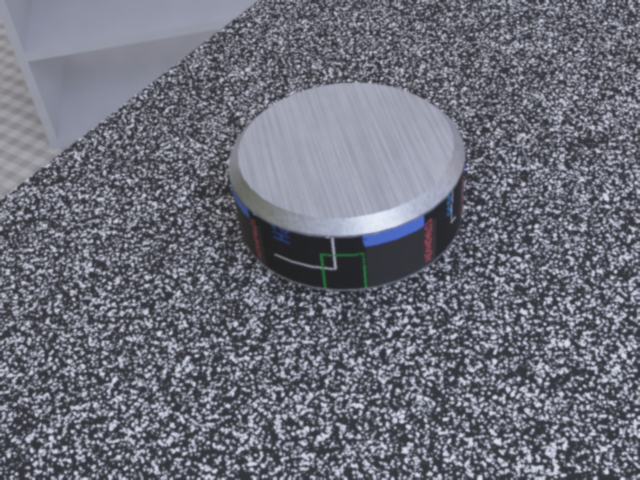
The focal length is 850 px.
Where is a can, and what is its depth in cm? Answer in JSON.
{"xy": [348, 186], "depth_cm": 28.8}
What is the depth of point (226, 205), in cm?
34.0
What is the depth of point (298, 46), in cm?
41.9
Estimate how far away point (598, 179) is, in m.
0.332
